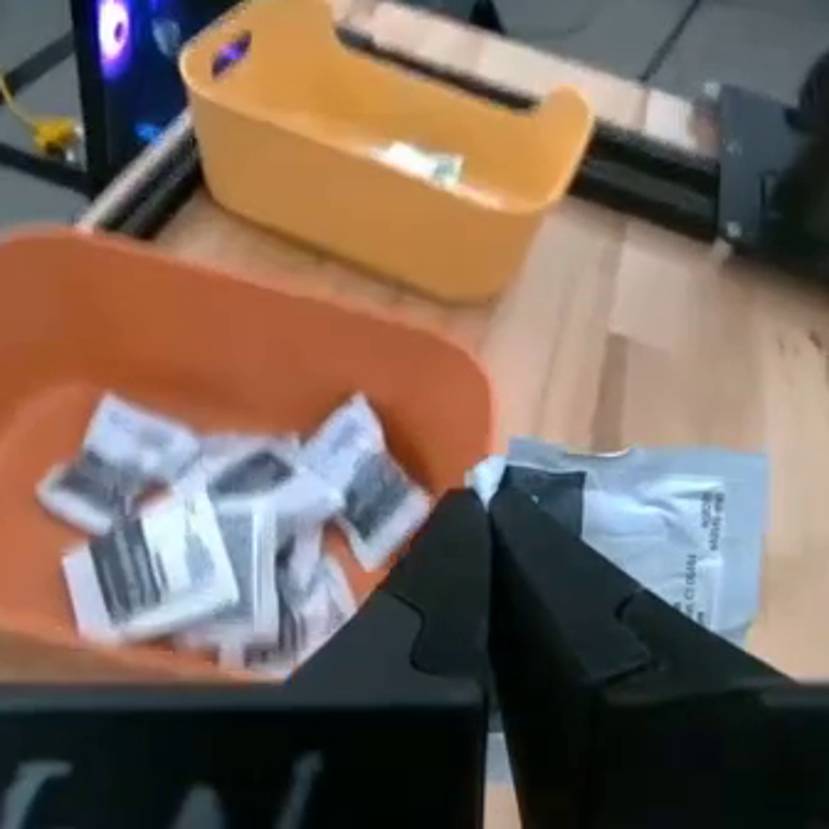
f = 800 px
Do you know how wide the white packet seen at column 149, row 578 is? The real-world width of the white packet seen at column 149, row 578 is close to 2.2 inches.
Could you estimate how far the yellow bin seen at column 400, row 173 is from the camera? Judging by eye, the yellow bin seen at column 400, row 173 is 14.9 inches from the camera.
